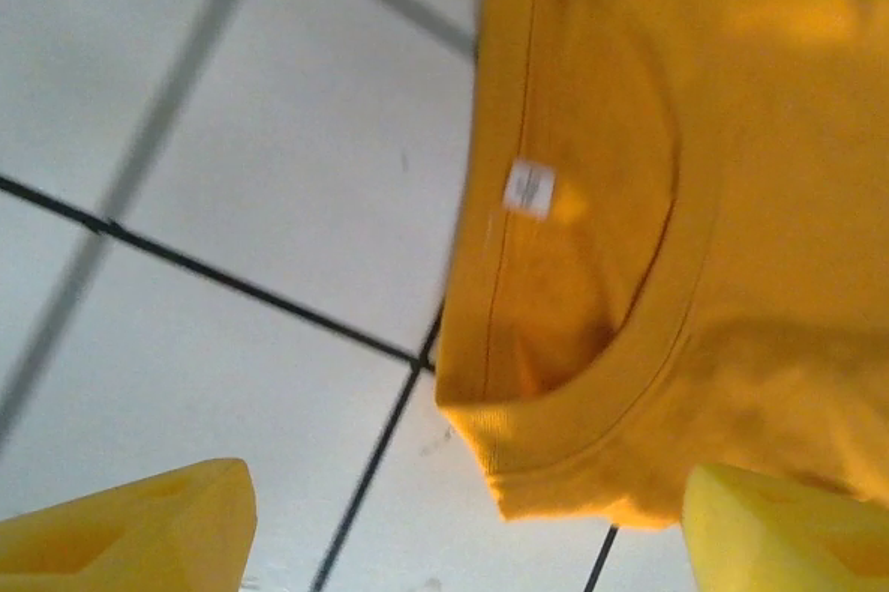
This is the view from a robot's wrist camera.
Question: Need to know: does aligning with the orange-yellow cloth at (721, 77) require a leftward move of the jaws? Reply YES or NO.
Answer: NO.

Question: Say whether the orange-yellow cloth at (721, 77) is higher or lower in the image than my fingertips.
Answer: Higher.

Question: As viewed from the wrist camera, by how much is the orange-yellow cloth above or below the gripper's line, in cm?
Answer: Up: 4.0 centimetres.

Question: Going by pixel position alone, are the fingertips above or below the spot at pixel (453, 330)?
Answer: Below.

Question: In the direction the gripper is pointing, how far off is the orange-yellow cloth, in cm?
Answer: 16.7 centimetres.

